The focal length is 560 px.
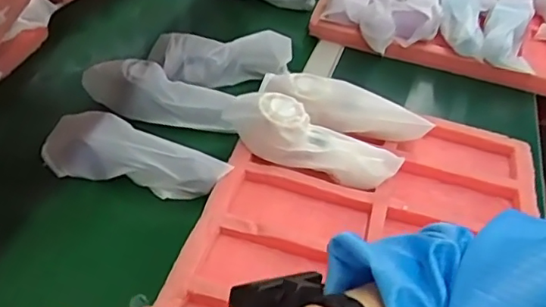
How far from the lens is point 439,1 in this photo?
0.90 m

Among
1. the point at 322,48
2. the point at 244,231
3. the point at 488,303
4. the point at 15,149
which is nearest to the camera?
the point at 488,303

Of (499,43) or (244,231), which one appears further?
(499,43)

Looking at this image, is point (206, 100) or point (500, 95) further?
point (500, 95)

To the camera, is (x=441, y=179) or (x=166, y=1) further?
(x=166, y=1)

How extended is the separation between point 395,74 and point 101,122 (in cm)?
49.4

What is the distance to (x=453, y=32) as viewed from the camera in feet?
2.73

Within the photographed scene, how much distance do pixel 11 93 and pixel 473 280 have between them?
0.63m

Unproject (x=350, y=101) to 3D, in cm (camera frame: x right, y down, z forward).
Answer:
(9.0, -6.1, 65.0)

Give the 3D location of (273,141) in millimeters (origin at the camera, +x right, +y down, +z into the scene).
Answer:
(1, -13, 600)

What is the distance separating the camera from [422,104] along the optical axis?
2.874 feet

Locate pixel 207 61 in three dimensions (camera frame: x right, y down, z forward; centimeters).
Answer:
(-8.8, -12.3, 74.7)

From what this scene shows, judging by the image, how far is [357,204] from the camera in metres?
0.59

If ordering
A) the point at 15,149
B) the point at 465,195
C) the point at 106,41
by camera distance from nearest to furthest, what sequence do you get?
the point at 465,195 → the point at 15,149 → the point at 106,41

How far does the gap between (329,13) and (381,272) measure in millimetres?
569

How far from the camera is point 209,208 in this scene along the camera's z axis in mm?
555

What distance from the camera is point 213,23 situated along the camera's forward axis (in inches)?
41.74

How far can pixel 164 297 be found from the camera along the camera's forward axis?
478 millimetres

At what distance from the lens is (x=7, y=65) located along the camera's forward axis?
2.458 feet

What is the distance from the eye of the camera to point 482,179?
0.64 meters

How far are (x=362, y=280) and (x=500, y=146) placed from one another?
1.152 feet

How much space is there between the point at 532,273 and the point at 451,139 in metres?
0.39

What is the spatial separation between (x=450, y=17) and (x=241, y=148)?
1.539 ft
